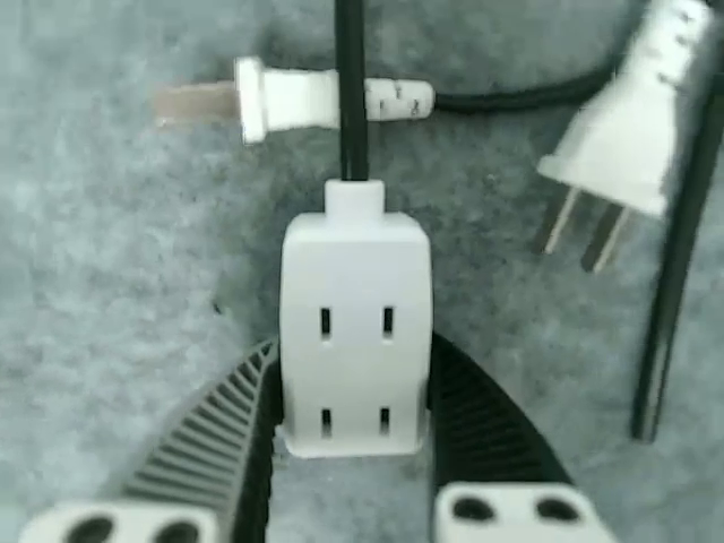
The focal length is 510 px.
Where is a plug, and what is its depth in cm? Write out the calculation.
Location: (355, 311)
Edges: (355, 182), (355, 455)
Span in pixels = 455 - 182 = 273 px
True span ≈ 5.7 cm
Depth = focal length · true span / span in pixels = 510 · 5.7 / 273 = 10.6 cm
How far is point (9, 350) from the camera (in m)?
0.121
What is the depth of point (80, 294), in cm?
11.9
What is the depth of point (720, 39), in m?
0.108
